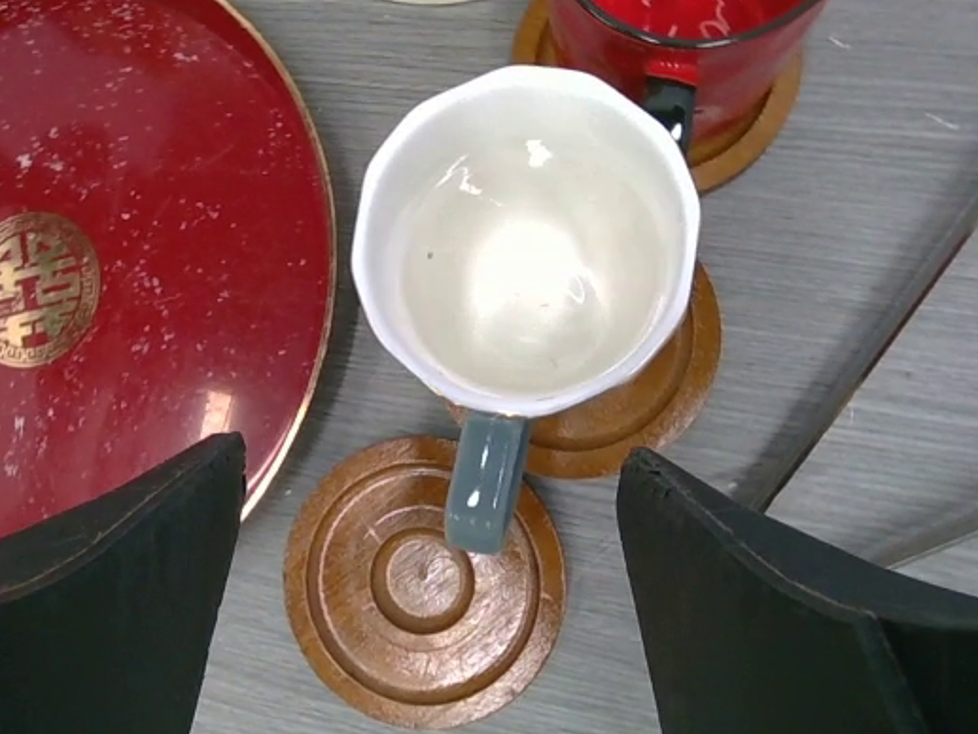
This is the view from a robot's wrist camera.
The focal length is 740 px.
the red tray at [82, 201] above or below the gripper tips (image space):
above
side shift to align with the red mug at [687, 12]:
right: 9.5 cm
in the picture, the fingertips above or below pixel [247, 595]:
above
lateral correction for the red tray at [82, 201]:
left: 15.7 cm
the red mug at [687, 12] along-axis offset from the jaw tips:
19.9 cm
